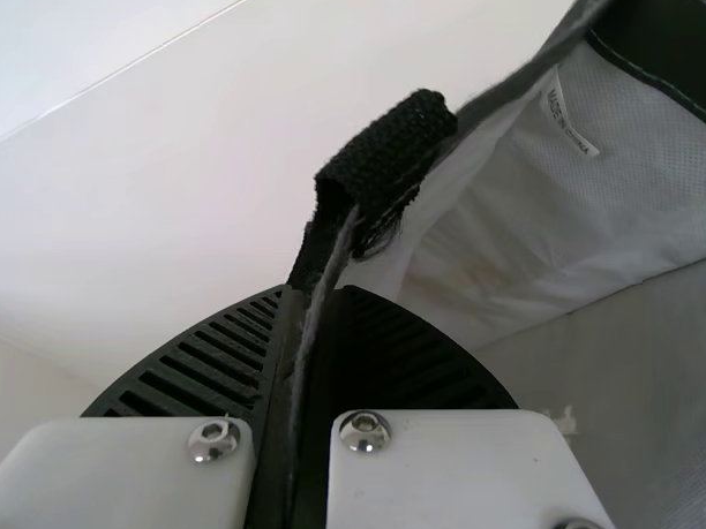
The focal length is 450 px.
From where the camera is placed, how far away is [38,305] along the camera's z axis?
56.3cm

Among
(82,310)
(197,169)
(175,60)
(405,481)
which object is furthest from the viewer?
(82,310)

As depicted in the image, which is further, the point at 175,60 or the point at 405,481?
the point at 175,60

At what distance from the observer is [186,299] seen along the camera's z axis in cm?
55.9

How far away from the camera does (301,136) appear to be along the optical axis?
405 millimetres

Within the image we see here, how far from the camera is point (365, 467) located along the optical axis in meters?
0.065

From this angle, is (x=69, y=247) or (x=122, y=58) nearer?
(x=122, y=58)

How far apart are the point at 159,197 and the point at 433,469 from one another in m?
0.446

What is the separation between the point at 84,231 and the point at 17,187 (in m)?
0.072

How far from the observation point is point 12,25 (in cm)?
35.0

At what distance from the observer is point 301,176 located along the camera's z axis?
0.436 metres

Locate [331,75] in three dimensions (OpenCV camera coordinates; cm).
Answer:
(-1.7, -15.5, 36.6)

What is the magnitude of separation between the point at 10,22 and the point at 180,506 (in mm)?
441

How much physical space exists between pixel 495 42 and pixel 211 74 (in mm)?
230

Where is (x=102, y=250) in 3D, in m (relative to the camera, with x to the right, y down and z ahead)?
(-0.281, -0.016, 0.498)

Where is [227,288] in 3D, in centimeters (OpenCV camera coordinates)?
(-15.3, 2.9, 54.7)

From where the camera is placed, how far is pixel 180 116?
1.271 feet

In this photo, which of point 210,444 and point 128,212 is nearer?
point 210,444

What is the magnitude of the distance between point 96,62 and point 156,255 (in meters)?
0.209

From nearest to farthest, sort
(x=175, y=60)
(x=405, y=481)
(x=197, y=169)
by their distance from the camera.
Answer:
(x=405, y=481)
(x=175, y=60)
(x=197, y=169)

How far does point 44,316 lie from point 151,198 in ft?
0.898

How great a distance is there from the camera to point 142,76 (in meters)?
0.360

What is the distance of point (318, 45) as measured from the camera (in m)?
0.348
